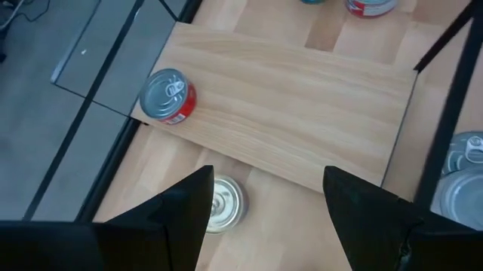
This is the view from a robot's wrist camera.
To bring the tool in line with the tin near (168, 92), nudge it left.
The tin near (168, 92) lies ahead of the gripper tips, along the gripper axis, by 11.2 inches.
